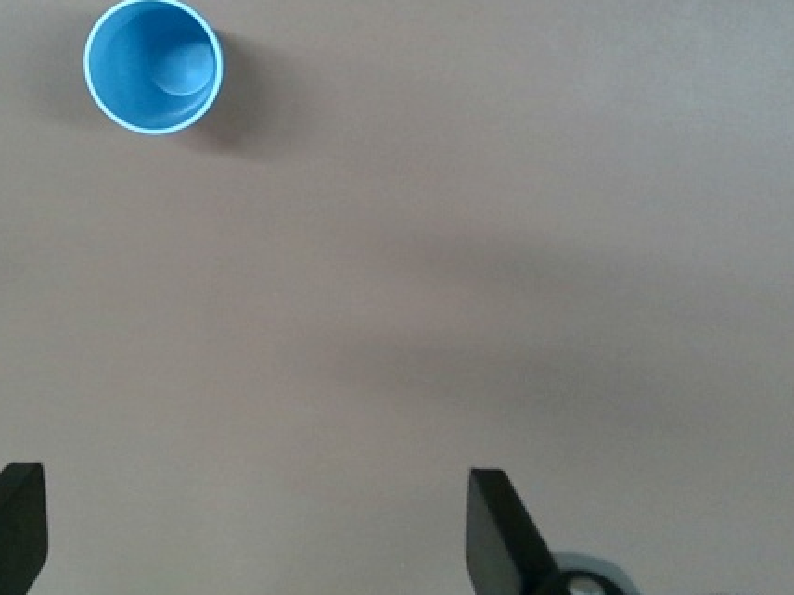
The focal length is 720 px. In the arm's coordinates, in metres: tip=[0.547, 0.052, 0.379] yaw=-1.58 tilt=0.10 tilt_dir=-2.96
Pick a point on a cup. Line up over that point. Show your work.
Cup: at (151, 52)
Spot straight below the gripper: (281, 192)
Error right in the image ~ -0.091 m
Error up in the image ~ 0.103 m
Image right, in the arm's axes = (cos(yaw), sin(yaw)) = (cos(-1.58), sin(-1.58)) = (-0.009, -1.000)
Image up, in the arm's axes = (-sin(yaw), cos(yaw)) = (1.000, -0.009)
Move = error right * image right + error up * image up = -0.091 * (-0.009, -1.000) + 0.103 * (1.000, -0.009) = (0.104, 0.090) m
Goal = tip + move = (0.547, 0.052) + (0.104, 0.090) = (0.651, 0.142) m
Distance to move = sqrt(0.104**2 + 0.090**2) = 0.138 m
Lined up before moving (within 0.02 m)? 0.138 >= 0.02, so no
